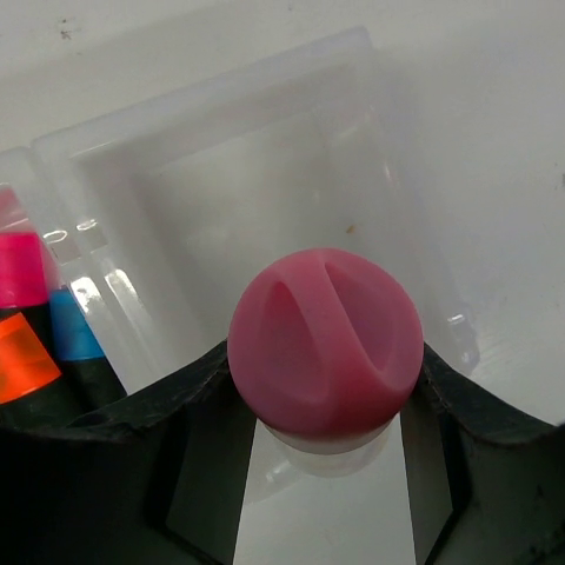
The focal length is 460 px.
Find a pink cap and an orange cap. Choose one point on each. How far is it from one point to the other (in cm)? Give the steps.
Pink cap: at (326, 341), depth: about 8.9 cm
Orange cap: at (10, 356), depth: about 19.2 cm
Offset across the image: about 13.9 cm
Depth offset = 19.2 - 8.9 = 10.3 cm
Straight-line distance = sqrt(offset across the image^2 + depth offset^2) = sqrt(13.9^2 + 10.3^2) = 17.3 cm
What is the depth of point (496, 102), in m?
0.26
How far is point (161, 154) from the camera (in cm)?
21.7
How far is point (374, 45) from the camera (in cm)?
24.2
